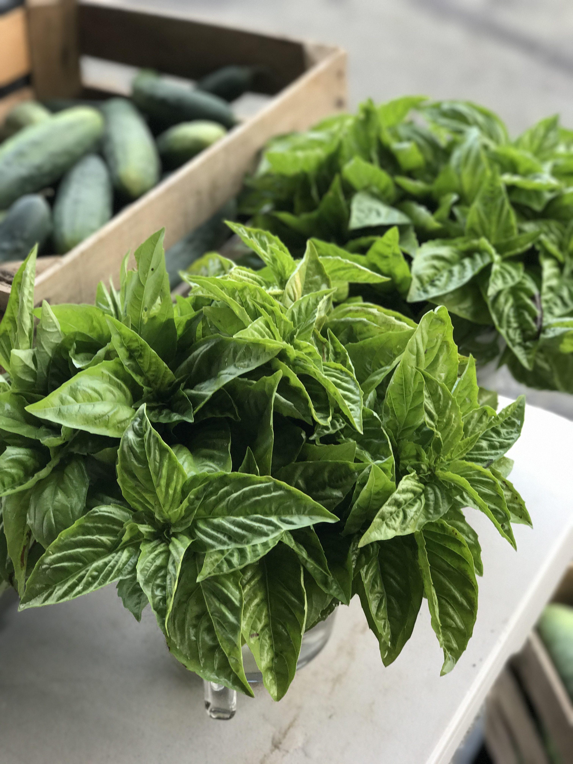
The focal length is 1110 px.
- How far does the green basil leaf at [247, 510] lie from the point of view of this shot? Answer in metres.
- Roughly 0.664 metres
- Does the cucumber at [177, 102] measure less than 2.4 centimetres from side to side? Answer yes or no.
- No
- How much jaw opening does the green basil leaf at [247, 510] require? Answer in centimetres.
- Roughly 4.1 centimetres
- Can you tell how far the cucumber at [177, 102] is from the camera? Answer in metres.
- Roughly 1.286 metres
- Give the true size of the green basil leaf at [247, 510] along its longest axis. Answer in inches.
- Roughly 3.5 inches
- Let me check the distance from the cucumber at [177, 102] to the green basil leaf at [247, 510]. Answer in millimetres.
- Roughly 747 millimetres
